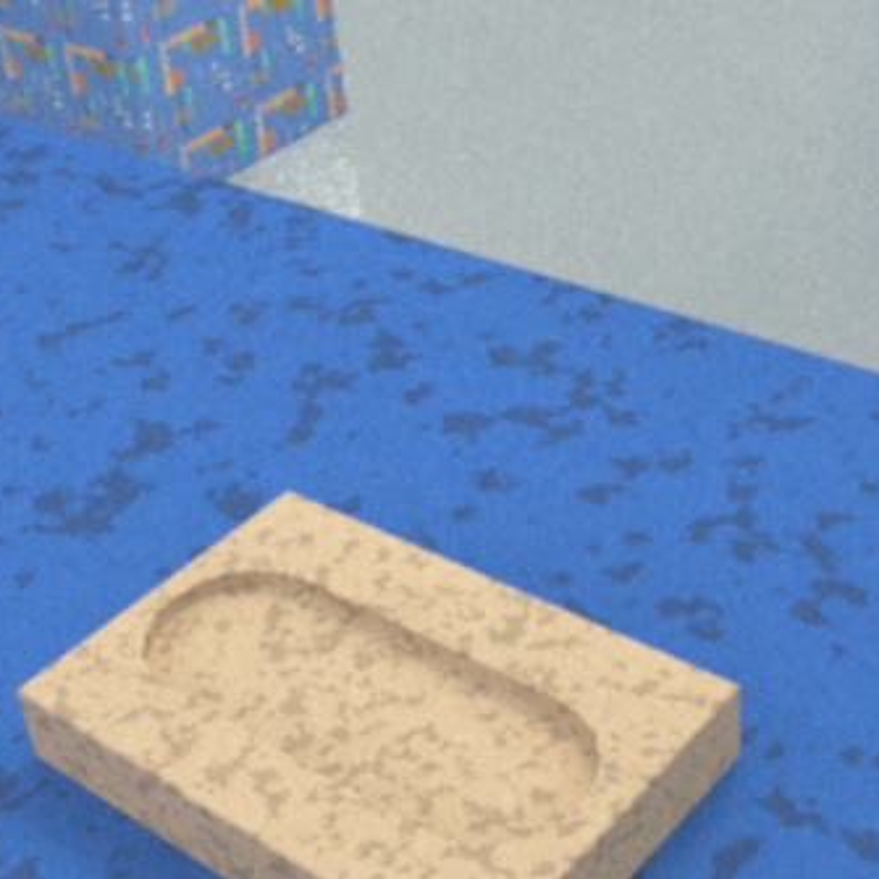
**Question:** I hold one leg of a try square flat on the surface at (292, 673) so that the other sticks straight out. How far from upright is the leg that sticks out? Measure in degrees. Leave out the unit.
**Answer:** 0

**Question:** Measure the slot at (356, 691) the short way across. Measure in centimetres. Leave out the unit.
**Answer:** 3.7

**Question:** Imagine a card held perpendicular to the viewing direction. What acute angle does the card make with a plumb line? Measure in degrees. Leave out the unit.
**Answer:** 34

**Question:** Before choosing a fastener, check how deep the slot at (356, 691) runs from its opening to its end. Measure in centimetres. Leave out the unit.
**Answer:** 0.4

